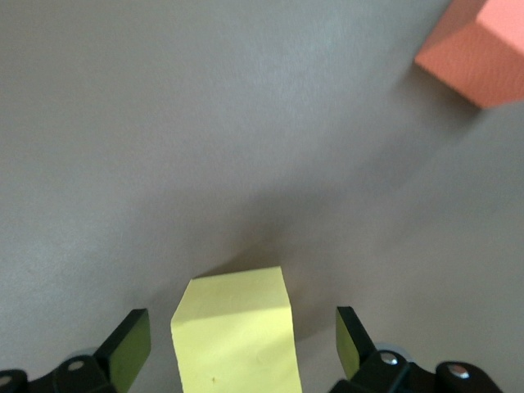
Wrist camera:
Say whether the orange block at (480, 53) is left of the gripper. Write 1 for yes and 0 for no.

0

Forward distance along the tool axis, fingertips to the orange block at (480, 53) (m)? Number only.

0.020

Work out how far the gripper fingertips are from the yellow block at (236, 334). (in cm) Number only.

1.3

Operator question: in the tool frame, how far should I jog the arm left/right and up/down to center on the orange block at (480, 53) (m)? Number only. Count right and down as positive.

[0.127, -0.136]

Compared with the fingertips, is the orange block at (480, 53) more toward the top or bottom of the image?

top

